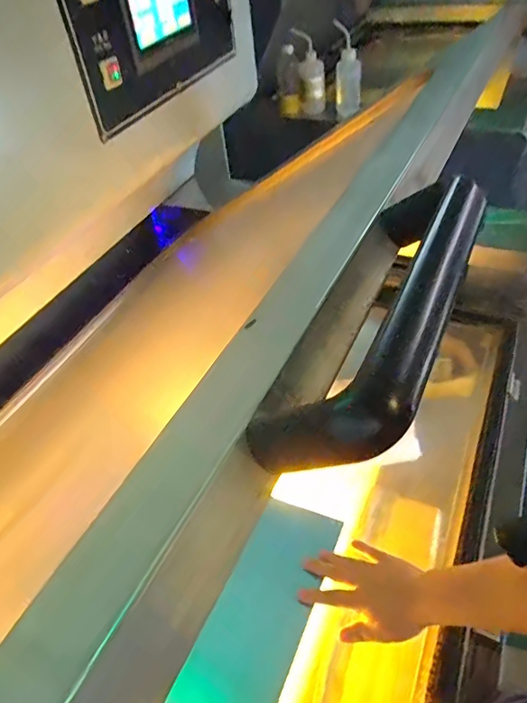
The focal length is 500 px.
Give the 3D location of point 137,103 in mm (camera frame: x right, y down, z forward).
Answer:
(-185, -365, 741)

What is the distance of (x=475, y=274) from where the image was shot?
0.963m

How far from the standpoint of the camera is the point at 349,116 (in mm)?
1414

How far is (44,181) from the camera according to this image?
0.943 metres

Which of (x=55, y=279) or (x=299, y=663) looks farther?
(x=55, y=279)

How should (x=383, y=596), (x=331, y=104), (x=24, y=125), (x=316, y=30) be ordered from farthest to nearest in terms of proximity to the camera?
(x=331, y=104) → (x=316, y=30) → (x=24, y=125) → (x=383, y=596)

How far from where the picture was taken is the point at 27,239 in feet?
3.293

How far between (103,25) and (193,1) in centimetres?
21.3

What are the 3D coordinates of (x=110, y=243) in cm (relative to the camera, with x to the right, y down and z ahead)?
(-31.0, -21.9, 102.0)

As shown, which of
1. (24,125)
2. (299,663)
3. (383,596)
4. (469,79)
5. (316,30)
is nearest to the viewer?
(469,79)

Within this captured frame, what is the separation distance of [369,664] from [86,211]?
0.900 m

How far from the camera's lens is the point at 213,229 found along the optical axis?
3.398 feet

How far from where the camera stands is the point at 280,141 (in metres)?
1.615

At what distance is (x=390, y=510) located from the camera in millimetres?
876

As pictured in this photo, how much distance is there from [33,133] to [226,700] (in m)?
1.066

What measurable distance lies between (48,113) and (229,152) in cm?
92.0

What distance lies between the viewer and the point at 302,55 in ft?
4.462

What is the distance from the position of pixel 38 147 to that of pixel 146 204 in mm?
210

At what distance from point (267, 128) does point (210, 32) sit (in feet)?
2.544

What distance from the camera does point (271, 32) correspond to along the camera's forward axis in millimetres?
1365

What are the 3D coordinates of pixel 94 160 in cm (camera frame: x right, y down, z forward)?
(-30.6, -34.6, 91.1)

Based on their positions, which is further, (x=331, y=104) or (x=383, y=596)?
(x=331, y=104)

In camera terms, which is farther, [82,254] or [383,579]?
[82,254]
